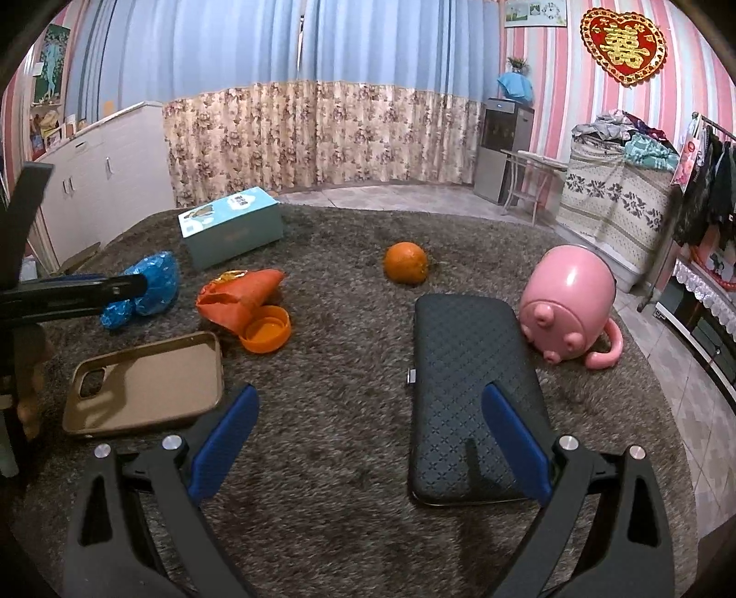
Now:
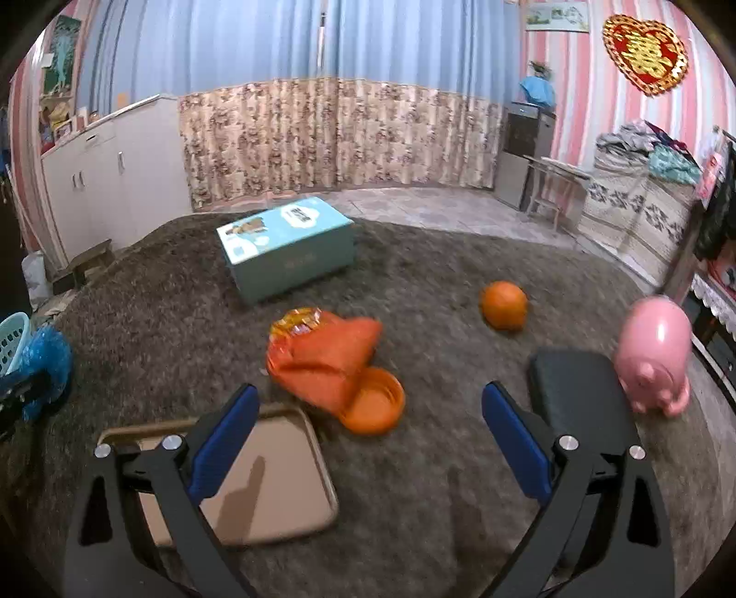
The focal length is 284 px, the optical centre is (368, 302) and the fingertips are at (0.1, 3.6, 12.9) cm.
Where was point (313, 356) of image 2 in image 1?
[223, 291]
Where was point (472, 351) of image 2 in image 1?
[365, 298]
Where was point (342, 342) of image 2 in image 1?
[246, 282]
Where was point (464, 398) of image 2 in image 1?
[347, 332]
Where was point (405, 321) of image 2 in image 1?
[313, 276]
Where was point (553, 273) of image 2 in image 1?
[471, 238]
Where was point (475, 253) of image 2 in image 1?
[393, 225]
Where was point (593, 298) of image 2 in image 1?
[514, 260]
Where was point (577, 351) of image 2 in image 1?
[469, 296]
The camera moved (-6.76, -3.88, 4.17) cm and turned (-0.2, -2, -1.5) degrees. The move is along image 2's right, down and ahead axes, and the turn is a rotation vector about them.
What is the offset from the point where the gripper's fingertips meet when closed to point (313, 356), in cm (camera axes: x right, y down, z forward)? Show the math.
Match in image 1: (223, 291)
Lens distortion: too large to triangulate
Estimated depth ≈ 14.5 cm
Right of the camera = (x − centre x) × depth / focal length = (313 − 368) × 14.5 / 284 = -2.8 cm
Down from the camera = (y − centre y) × depth / focal length = (356 − 302) × 14.5 / 284 = 2.8 cm
Offset = (right, down, depth) − fingertips = (-2.8, 2.8, 14.5) − (0.1, 3.6, 12.9) = (-2.9, -0.8, 1.6) cm
Between the fingers? no
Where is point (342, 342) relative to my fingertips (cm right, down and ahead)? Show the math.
Match in image 1: (246, 282)
Lens distortion: too large to triangulate
Estimated depth ≈ 15.7 cm
Right of the camera = (x − centre x) × depth / focal length = (342 − 368) × 15.7 / 284 = -1.4 cm
Down from the camera = (y − centre y) × depth / focal length = (342 − 302) × 15.7 / 284 = 2.2 cm
Offset = (right, down, depth) − fingertips = (-1.4, 2.2, 15.7) − (0.1, 3.6, 12.9) = (-1.5, -1.4, 2.8) cm
Between the fingers? no
